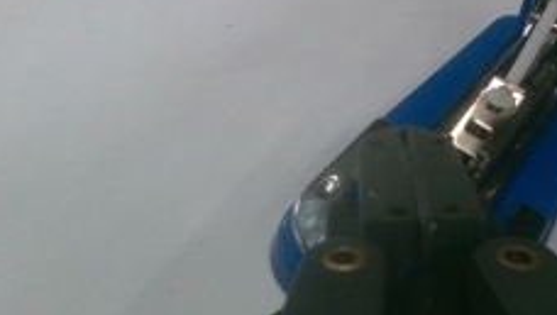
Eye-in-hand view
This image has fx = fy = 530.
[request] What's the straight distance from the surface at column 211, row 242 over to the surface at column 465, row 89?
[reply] Roughly 8.8 cm in a straight line.
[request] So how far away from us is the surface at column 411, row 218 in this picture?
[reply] Roughly 7.7 cm from the viewpoint.
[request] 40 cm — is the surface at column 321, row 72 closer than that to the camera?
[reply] yes
